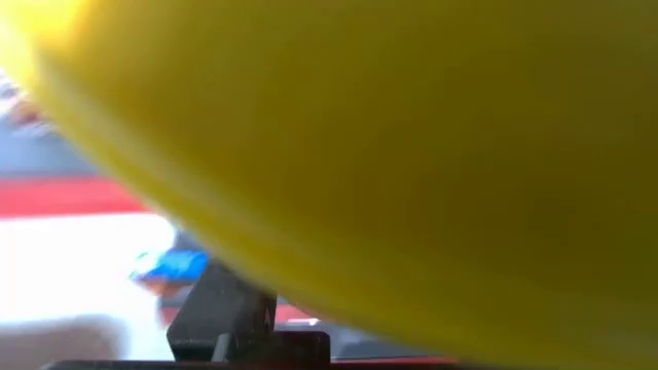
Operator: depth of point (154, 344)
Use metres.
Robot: approx. 0.584 m
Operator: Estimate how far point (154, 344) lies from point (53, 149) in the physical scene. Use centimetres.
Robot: approx. 42.2 cm
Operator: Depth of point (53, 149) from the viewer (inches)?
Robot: approx. 11.9 in
